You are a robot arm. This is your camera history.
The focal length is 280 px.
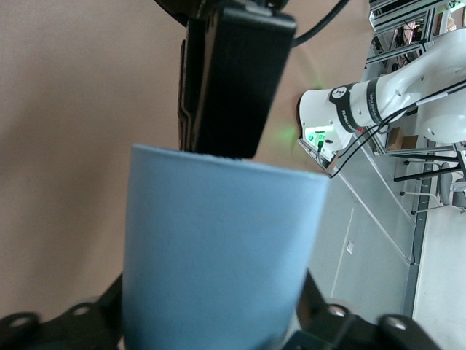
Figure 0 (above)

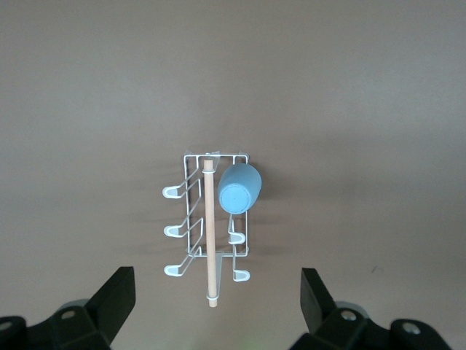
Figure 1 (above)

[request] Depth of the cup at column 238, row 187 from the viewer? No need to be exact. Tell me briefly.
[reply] 0.45 m or so.
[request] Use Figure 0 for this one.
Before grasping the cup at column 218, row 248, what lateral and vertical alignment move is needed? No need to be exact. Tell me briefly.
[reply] Correction is 0.01 m to the right and 0.05 m up.
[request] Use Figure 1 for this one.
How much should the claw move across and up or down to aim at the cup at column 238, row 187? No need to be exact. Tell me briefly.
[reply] Move 0.01 m to the right and 0.02 m up.
